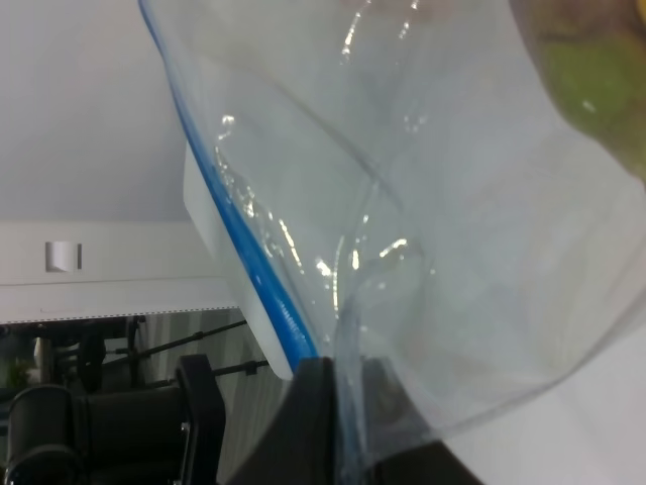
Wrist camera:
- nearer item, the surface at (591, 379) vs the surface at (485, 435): The surface at (591, 379)
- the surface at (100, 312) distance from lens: 1.31 m
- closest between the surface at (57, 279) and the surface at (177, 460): The surface at (177, 460)
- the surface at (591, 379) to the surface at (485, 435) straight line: 0.06 m
